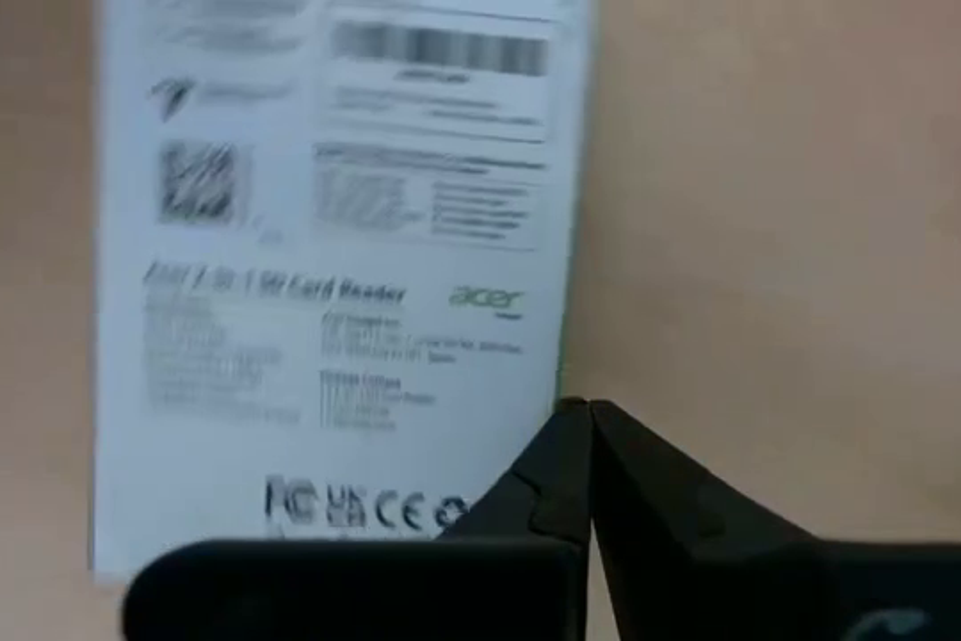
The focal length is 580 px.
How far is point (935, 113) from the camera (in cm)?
11.2
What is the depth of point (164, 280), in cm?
9.9
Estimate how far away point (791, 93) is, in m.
0.112
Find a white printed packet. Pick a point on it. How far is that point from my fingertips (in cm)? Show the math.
Where the fingertips would meet: pixel (584, 420), depth: about 10.9 cm
White printed packet: pixel (339, 139), depth: about 9.5 cm
Ahead = object depth - fingertip depth = 9.5 - 10.9 = -1.4 cm
Right of the fingertips: about -4.2 cm
Down from the fingertips: about -4.9 cm
Straight-line distance = sqrt(ahead^2 + right^2 + down^2) = sqrt((-1.4)^2 + (-4.2)^2 + (-4.9)^2) = 6.6 cm
